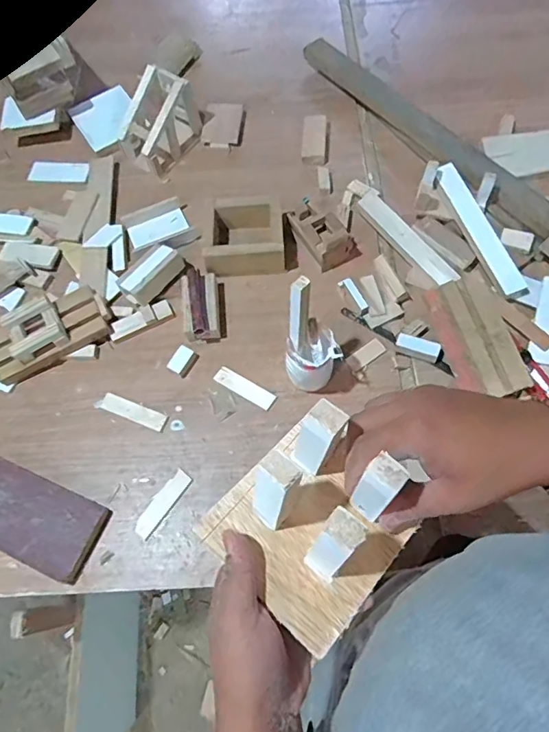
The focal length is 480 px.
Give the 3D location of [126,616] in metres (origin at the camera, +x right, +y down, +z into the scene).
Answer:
(-0.369, 0.625, 1.205)

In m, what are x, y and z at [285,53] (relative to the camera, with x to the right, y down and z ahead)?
(0.021, -0.620, 0.959)

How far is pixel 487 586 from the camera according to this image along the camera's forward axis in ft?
0.972

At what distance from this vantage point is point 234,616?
0.294 m

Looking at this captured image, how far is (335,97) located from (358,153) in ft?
0.460

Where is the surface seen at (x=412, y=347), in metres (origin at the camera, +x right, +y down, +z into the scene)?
(0.191, -0.025, 0.667)

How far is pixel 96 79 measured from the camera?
96.0 cm

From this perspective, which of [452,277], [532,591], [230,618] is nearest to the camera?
[532,591]

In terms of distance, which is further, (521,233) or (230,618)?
(521,233)

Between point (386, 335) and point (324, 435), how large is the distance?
0.406 metres

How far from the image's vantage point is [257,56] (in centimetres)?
95.8

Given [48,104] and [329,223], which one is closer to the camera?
[329,223]

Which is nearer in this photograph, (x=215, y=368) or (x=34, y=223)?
(x=215, y=368)

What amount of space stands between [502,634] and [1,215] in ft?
2.908

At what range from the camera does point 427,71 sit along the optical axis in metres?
0.943

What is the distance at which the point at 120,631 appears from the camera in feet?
3.917

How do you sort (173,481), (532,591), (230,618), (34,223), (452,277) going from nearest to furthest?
(532,591)
(230,618)
(173,481)
(452,277)
(34,223)

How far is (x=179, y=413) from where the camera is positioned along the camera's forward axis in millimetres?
659

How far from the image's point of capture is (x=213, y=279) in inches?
27.99

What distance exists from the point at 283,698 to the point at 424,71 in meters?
1.054

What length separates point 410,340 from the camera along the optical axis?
2.198 ft

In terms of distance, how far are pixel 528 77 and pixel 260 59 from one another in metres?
0.515

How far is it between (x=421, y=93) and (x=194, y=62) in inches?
18.00
